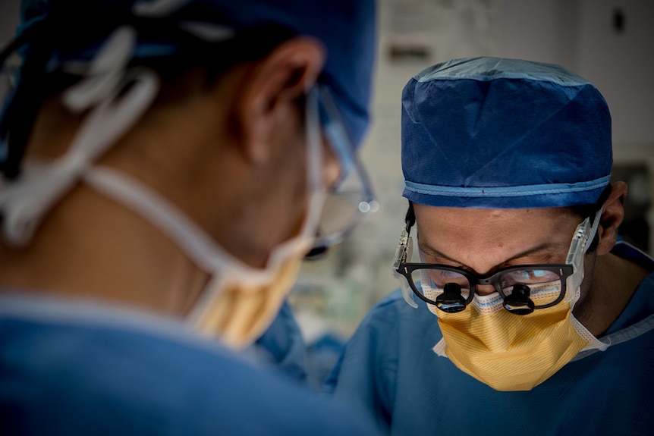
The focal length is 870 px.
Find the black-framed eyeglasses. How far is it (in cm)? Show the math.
Location: (504, 280)
Opposite edges: (397, 277), (580, 277)
Span in pixels = 580 − 397 = 183 px
Real span ≈ 14.5 cm
Distance = focal length × real span ÷ span in pixels = 870 × 14.5 ÷ 183 = 68.9 cm
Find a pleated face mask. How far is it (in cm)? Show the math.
Location: (508, 316)
Opposite edges: (408, 301), (605, 345)
Span in pixels = √((605 − 408)² + (345 − 301)²) = 202 px
Real span ≈ 16.1 cm
Distance = focal length × real span ÷ span in pixels = 870 × 16.1 ÷ 202 = 69.3 cm
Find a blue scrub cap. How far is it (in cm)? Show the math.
Location: (504, 136)
Opposite edges: (402, 130), (610, 142)
Span in pixels = √((610 − 402)² + (142 − 130)²) = 208 px
Real span ≈ 16.2 cm
Distance = focal length × real span ÷ span in pixels = 870 × 16.2 ÷ 208 = 67.8 cm
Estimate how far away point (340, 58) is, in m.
0.527
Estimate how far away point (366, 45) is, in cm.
54.4
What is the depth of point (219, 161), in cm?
48.5
